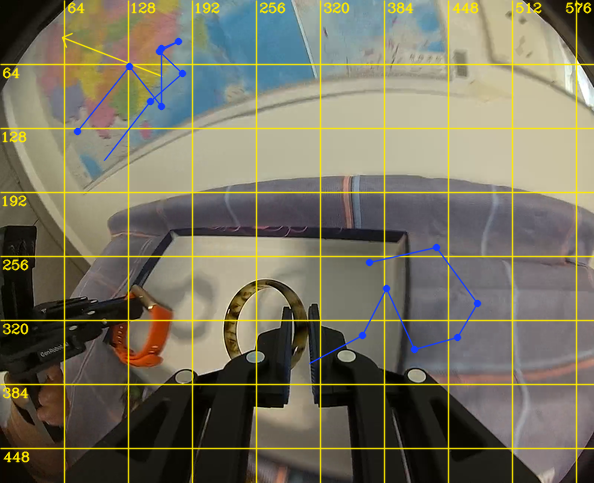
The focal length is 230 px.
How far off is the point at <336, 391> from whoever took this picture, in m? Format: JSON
{"result_m": 0.065}
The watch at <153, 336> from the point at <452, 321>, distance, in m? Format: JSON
{"result_m": 0.227}
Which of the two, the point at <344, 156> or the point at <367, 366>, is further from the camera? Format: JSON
{"result": "point at <344, 156>"}
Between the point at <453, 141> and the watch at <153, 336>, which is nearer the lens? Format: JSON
{"result": "watch at <153, 336>"}
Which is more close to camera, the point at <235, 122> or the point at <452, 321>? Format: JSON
{"result": "point at <452, 321>"}
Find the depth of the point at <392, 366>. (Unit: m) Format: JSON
{"result_m": 0.136}
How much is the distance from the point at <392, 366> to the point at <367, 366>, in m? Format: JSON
{"result_m": 0.087}
